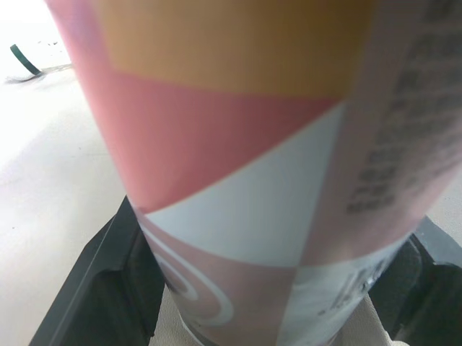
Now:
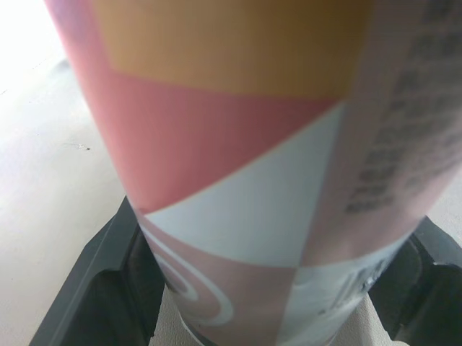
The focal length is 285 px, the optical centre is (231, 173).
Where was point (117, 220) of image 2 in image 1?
on the gripper
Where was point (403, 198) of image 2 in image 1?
on the gripper
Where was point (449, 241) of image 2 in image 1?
on the gripper
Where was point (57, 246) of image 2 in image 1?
out of view
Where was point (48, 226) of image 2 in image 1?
out of view
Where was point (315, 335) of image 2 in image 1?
on the gripper
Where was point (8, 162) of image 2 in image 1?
out of view
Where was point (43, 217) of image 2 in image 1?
out of view
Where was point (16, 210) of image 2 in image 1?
out of view
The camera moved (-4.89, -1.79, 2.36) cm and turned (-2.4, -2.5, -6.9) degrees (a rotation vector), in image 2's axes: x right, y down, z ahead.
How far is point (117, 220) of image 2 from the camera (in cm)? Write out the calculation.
Same point in image 1: it moves with the camera, so can't triangulate
Estimated depth ~ 6.5 cm
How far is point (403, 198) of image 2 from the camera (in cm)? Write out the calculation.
Same point in image 1: it moves with the camera, so can't triangulate
Estimated depth ~ 5.1 cm
